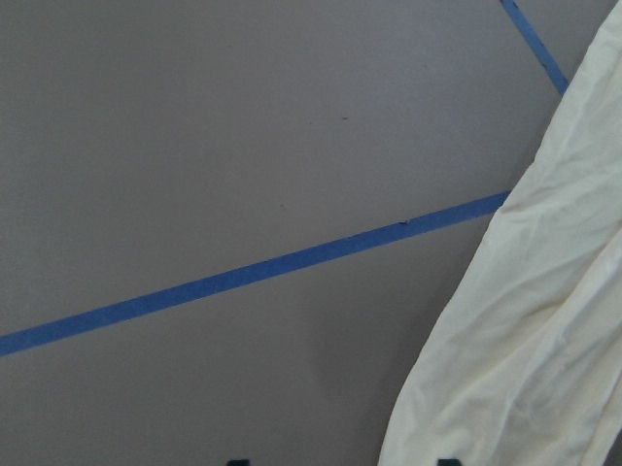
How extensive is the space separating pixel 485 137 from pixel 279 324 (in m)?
0.166

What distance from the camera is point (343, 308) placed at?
230 mm

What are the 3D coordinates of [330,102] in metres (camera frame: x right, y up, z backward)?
(0.012, 0.083, -0.281)

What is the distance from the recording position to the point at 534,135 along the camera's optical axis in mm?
274

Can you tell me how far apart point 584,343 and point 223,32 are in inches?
11.08

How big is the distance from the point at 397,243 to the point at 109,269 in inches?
6.01

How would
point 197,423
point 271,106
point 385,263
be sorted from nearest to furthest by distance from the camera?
point 197,423
point 385,263
point 271,106

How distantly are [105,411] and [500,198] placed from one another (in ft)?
0.761

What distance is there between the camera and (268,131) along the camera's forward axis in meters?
0.272

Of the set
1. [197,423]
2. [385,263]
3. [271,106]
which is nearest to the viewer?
[197,423]

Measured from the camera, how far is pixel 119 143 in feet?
0.876

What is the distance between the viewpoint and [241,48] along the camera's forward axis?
11.71 inches

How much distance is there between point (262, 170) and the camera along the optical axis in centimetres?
26.1

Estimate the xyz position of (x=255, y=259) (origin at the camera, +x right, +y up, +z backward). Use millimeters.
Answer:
(-30, -13, -240)

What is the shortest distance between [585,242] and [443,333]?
9.6 centimetres

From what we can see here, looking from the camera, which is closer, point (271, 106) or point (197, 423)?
point (197, 423)

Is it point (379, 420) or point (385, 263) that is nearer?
point (379, 420)

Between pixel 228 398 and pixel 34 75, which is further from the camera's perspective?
pixel 34 75

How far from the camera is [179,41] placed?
299 millimetres

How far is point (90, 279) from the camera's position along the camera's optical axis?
0.234 m

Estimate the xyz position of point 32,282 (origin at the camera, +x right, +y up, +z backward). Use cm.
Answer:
(-14.4, -2.4, -23.3)

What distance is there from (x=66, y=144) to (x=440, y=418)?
0.826 feet

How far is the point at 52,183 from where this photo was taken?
256 millimetres
